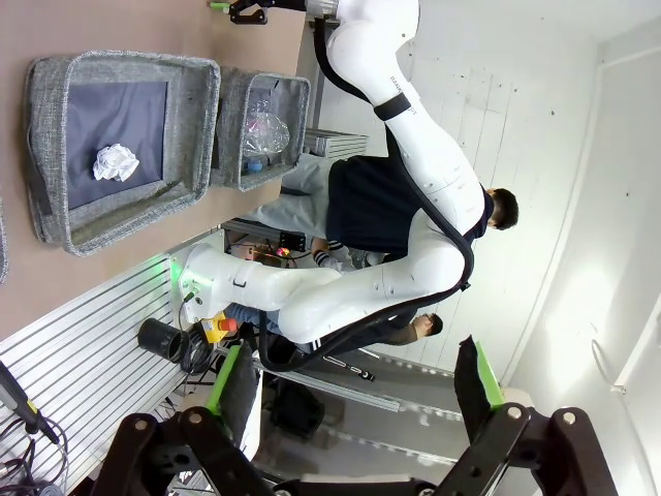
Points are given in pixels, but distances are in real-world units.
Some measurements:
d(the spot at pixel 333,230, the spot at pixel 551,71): 279 cm
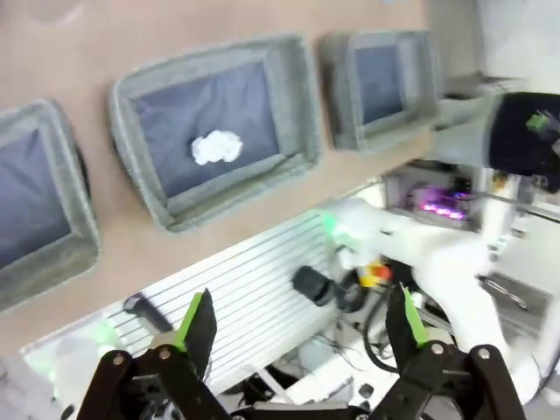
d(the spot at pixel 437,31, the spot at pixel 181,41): 232 cm
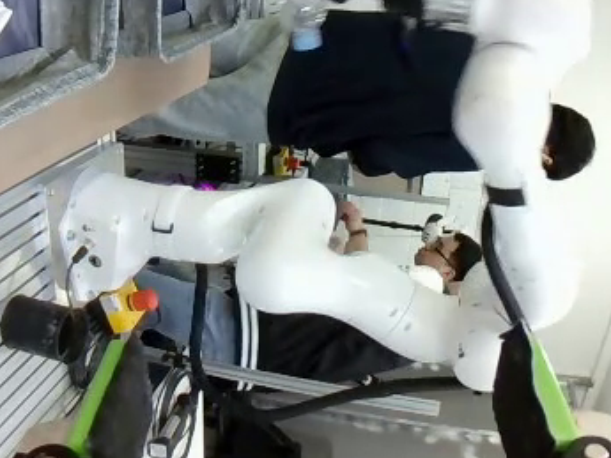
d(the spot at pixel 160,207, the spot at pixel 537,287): 53 cm
